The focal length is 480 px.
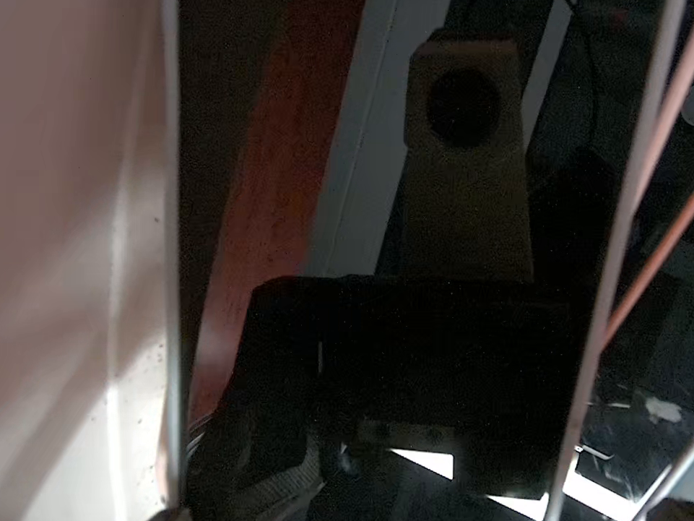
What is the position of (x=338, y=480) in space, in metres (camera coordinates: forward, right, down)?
(0.097, -0.001, 0.040)

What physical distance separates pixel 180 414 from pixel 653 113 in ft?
0.307

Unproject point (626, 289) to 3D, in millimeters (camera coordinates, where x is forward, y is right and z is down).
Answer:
(92, 57, 6)

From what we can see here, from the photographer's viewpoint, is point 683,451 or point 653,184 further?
point 683,451

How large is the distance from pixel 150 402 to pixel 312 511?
2.17 inches

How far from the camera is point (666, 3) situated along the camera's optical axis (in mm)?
62

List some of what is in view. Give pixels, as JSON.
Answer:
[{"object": "white-edged phone", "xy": [391, 182]}]

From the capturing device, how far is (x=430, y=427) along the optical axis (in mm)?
89

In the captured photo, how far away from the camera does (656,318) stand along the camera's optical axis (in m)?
0.098

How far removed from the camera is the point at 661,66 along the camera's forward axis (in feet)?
0.209

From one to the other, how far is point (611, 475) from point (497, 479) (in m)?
0.048

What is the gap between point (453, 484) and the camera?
0.299 ft

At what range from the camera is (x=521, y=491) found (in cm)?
8.8

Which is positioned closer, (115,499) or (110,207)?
(110,207)

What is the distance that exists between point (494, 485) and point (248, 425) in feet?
0.157

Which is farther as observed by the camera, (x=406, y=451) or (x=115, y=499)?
(x=115, y=499)

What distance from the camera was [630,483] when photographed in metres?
0.115

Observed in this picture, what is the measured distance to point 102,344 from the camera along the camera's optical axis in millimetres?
116
